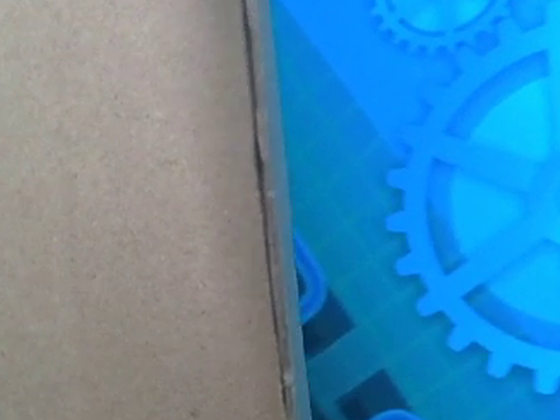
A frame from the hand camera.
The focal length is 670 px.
Determine whether the spot at pixel (x=483, y=338) or the spot at pixel (x=290, y=23) is closer to the camera.
A: the spot at pixel (x=290, y=23)
B: the spot at pixel (x=483, y=338)
B: the spot at pixel (x=483, y=338)

How far does the camera sit from the spot at pixel (x=458, y=234)?
A: 19.3 cm
B: 31.8 cm
C: 52.3 cm
C: 52.3 cm

How far does the spot at pixel (x=290, y=23) sit from the spot at pixel (x=372, y=331)?
A: 52.2 cm
B: 27.6 cm
C: 98.7 cm
B: 27.6 cm

Given 90 cm, is the spot at pixel (x=372, y=331) nearer the camera than that?
A: No
B: Yes
B: Yes

The spot at pixel (x=536, y=162) — depth?
A: 50.1 cm
B: 23.4 cm
A: 50.1 cm

How far is the spot at pixel (x=528, y=66) from the spot at pixel (x=483, y=338)?
A: 20.8 cm
B: 10.4 cm
C: 83.3 cm
D: 41.6 cm
A: 20.8 cm

